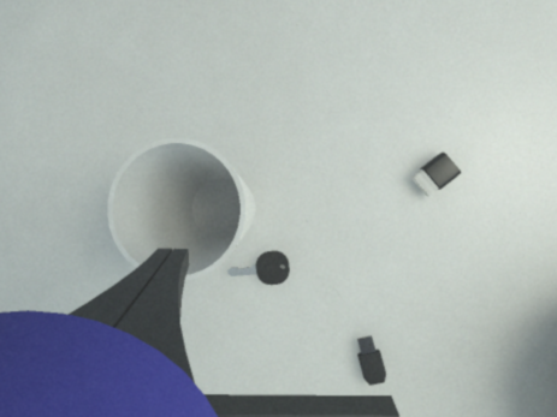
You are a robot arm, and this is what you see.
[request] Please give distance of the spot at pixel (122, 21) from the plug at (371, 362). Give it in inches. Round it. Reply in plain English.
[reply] The 3D distance between the spot at pixel (122, 21) and the plug at (371, 362) comes to 14 inches.
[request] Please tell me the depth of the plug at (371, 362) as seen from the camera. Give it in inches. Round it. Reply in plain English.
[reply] The depth at the plug at (371, 362) is 12 inches.
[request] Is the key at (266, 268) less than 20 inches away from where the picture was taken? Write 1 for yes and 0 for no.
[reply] 1
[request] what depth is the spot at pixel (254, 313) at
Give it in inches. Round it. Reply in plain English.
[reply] The spot at pixel (254, 313) lies at roughly 13 inches from the camera.
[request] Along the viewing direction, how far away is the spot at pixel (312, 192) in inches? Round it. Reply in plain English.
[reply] The estimated depth of the spot at pixel (312, 192) from the camera is 13 inches.
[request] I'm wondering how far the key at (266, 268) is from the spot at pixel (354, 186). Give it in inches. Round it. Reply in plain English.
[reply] Measured point to point, the spot at pixel (354, 186) and the key at (266, 268) are 4 inches apart.
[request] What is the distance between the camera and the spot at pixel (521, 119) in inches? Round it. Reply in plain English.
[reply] Looking through the camera, the spot at pixel (521, 119) is about 12 inches away.
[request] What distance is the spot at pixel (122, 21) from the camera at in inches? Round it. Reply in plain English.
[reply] Measured from the camera, the spot at pixel (122, 21) is 13 inches away.
